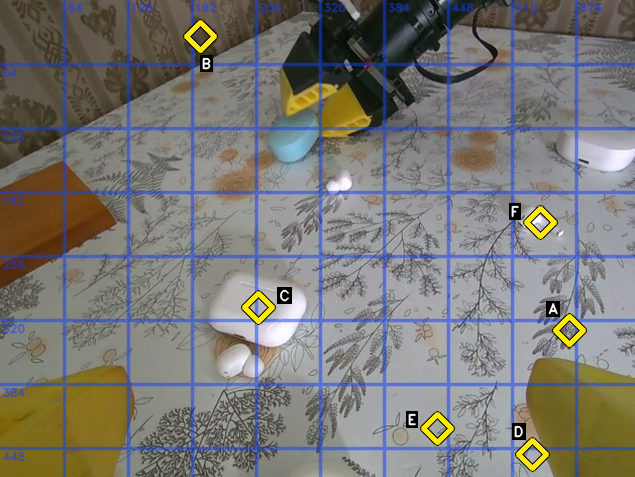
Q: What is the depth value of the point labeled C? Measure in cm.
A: approx. 24.0 centimetres
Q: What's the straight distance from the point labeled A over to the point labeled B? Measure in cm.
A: approx. 62.8 centimetres
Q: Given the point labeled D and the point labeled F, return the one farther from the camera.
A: the point labeled F
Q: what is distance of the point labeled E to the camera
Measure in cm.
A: approx. 19.9 centimetres
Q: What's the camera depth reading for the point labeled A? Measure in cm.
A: approx. 22.9 centimetres
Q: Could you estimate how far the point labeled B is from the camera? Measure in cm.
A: approx. 61.2 centimetres
